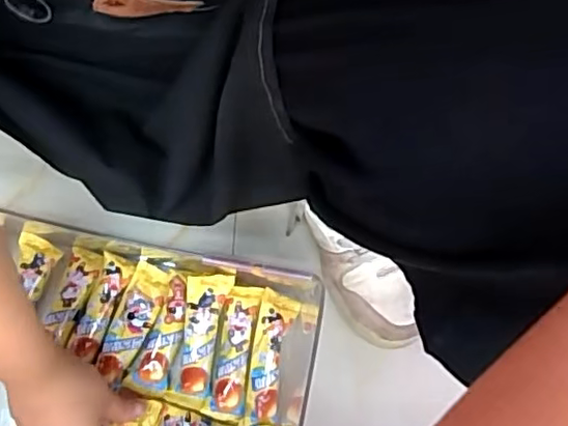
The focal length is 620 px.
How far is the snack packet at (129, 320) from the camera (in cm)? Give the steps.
Edge pixels: (161, 266), (108, 382)
Real span ≈ 10.8 cm
Span in the image = √((161 − 108)² + (382 − 266)²) = 128 px
Distance = focal length × real span / span in the image = 620 × 10.8 / 128 = 52.3 cm
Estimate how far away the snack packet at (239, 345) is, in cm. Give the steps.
Edge pixels: (246, 285), (223, 420)
Real span ≈ 11.3 cm
Span in the image = √((246 − 223)² + (420 − 285)²) = 137 px
Distance = focal length × real span / span in the image = 620 × 11.3 / 137 = 51.1 cm
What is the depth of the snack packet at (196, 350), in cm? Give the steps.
Edge pixels: (212, 274), (181, 405)
Real span ≈ 11.2 cm
Span in the image = √((212 − 181)² + (405 − 274)²) = 135 px
Distance = focal length × real span / span in the image = 620 × 11.2 / 135 = 51.4 cm
